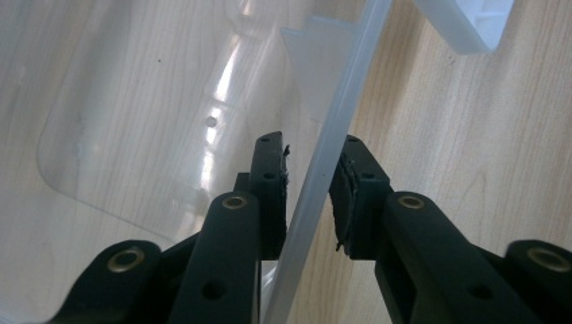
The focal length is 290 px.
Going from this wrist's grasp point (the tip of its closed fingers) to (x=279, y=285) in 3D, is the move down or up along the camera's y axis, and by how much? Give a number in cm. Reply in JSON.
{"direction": "down", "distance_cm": 2.8}

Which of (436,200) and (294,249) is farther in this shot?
(436,200)

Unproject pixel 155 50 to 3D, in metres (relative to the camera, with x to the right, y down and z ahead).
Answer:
(-0.080, -0.068, 0.180)

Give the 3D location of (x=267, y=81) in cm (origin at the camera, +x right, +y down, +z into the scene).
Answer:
(-1.0, -4.6, 16.8)

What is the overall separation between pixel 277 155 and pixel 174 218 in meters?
0.104

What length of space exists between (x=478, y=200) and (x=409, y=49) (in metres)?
0.087

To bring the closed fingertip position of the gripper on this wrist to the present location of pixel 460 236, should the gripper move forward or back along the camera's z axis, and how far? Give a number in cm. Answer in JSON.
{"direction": "back", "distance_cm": 5.1}

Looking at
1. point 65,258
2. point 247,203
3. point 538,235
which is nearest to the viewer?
point 247,203

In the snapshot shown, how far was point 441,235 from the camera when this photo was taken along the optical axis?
6.2 cm

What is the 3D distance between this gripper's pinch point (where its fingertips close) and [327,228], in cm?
5.4

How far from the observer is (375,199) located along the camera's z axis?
7.7 centimetres

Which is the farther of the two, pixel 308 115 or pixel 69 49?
pixel 69 49

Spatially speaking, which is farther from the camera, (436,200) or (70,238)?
(70,238)

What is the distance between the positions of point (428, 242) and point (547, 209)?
0.129 meters

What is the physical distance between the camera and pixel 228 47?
0.173 metres

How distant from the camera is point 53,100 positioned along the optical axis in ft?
0.613

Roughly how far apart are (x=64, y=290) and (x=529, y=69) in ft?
0.949

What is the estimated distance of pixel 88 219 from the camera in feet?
0.580

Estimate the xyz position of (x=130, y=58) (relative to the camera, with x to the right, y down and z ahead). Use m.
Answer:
(-0.097, -0.064, 0.182)

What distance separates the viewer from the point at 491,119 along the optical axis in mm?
149

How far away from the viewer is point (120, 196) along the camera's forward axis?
0.574 feet

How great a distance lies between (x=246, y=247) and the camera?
6.1cm

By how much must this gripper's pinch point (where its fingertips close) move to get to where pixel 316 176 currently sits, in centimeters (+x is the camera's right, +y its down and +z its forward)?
(-0.2, -0.3, -3.2)

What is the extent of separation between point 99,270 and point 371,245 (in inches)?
2.52

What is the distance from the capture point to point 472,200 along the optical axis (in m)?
0.148

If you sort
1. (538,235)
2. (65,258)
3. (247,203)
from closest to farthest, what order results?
(247,203) → (538,235) → (65,258)
